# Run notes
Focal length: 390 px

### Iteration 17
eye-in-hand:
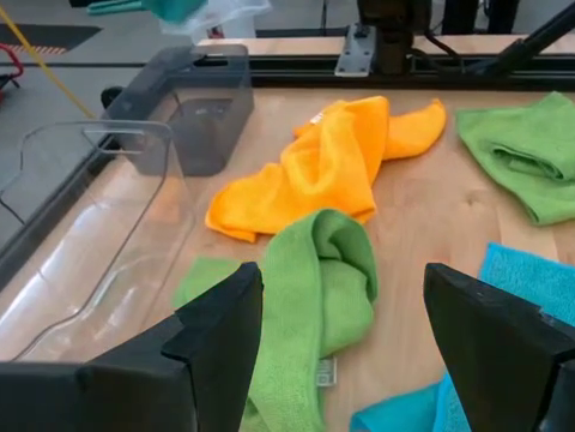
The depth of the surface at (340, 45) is 66.9 centimeters.

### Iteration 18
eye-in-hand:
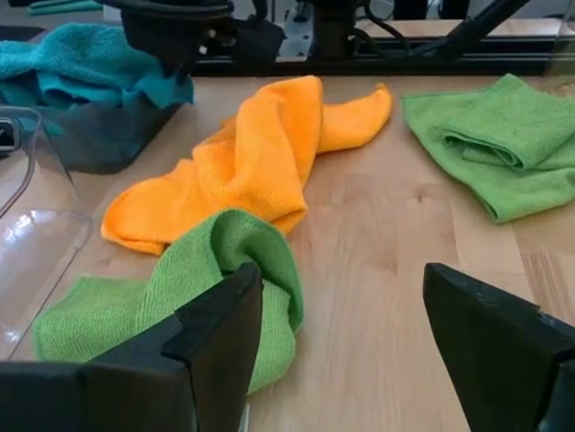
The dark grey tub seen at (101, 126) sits 37.3 centimeters from the camera.
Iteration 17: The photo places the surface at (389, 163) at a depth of 45.7 centimeters.
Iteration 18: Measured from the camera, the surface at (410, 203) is 33.8 centimeters away.

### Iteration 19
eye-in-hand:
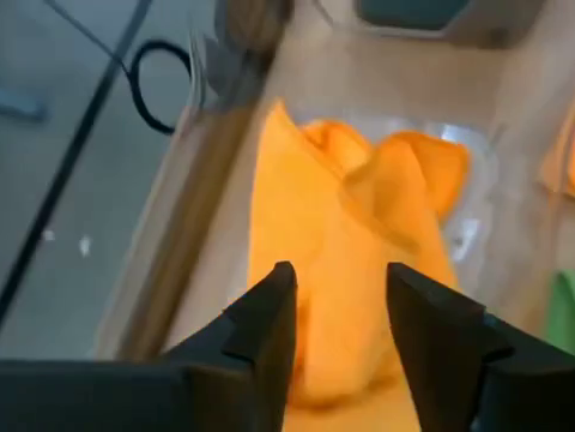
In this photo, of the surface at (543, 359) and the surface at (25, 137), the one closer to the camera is the surface at (543, 359).
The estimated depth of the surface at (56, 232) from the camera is 146.4 centimeters.
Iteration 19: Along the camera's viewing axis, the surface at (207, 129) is 25.9 centimeters out.
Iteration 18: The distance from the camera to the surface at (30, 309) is 30.7 centimeters.
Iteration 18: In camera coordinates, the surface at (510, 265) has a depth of 28.2 centimeters.
